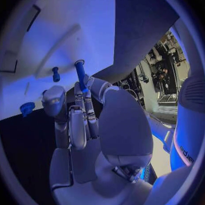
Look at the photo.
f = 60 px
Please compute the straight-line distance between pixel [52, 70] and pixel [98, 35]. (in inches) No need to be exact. 4 inches
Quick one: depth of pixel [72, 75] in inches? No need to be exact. 6 inches
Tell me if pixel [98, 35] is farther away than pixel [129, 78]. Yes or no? no
